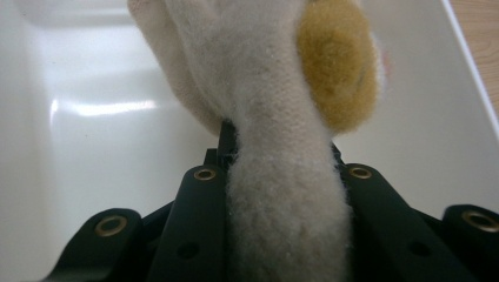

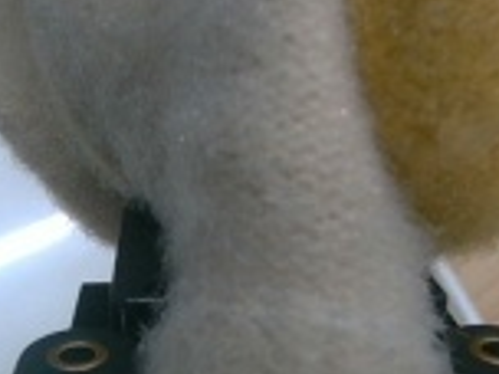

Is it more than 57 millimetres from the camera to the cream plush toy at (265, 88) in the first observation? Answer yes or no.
yes

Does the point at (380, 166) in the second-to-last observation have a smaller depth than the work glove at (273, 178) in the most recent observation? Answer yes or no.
no

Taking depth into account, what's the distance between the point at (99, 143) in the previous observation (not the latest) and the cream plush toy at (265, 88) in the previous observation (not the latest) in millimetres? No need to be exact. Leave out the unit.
120

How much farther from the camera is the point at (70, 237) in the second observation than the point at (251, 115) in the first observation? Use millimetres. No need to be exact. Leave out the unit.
176

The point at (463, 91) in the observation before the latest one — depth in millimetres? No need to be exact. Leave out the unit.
251

